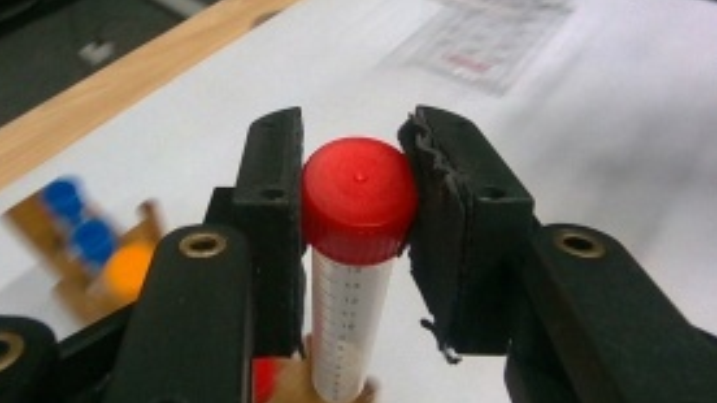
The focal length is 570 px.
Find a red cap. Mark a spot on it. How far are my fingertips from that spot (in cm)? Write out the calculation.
Where the fingertips would meet: at (351, 176), depth ≈ 11.4 cm
Red cap: at (359, 196), depth ≈ 8.8 cm
Forward = object depth − fingertip depth = 8.8 − 11.4 = -2.6 cm
Right of the fingertips ≈ -0.1 cm
Down from the fingertips ≈ 0.1 cm
Distance = √(forward² + right² + down²) = √((-2.6)² + (-0.1)² + 0.1²) = 2.6 cm
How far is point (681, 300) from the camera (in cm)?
31.9
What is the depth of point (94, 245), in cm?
22.7
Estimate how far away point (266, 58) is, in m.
0.521
